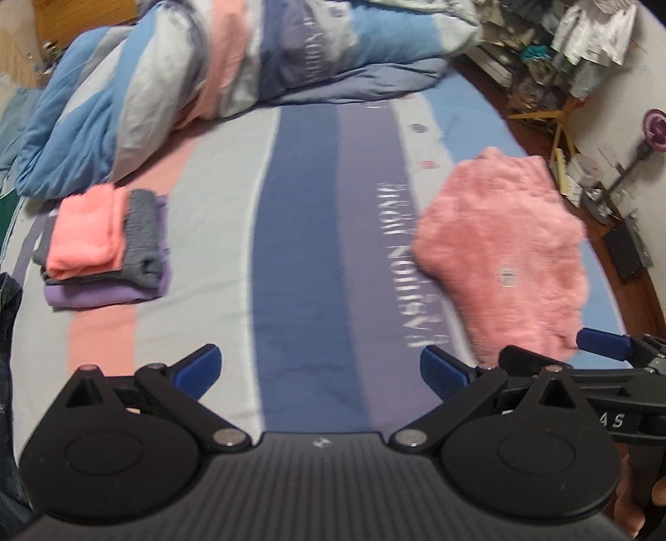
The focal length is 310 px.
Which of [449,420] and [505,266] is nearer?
[449,420]

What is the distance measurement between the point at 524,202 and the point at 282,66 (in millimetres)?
632

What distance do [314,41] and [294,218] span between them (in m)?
0.447

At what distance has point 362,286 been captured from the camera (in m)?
0.520

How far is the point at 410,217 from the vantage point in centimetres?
59.2

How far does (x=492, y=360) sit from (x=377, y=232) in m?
0.306

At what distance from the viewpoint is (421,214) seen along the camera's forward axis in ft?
1.949

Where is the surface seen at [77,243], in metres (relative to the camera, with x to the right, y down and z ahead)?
(-0.425, -0.049, 0.419)

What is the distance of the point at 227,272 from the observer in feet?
1.715

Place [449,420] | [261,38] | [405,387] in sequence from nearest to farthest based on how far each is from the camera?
[449,420] → [405,387] → [261,38]

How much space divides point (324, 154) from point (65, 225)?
0.578 m

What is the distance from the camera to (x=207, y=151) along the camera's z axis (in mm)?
666

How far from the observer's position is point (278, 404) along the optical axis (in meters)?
0.433

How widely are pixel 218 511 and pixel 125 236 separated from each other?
54.5 centimetres

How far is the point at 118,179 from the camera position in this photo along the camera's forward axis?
0.556m

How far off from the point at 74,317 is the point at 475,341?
0.720 meters

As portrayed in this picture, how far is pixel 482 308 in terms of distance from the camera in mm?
453

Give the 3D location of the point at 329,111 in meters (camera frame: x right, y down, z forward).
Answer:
(0.022, -0.422, 0.743)

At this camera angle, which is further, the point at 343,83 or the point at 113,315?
the point at 343,83

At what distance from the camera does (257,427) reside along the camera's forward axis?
415 millimetres

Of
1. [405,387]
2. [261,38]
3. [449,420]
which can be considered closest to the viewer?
[449,420]

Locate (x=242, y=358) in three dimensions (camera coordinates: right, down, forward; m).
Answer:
(-0.122, 0.136, 0.460)

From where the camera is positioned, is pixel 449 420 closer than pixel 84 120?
Yes
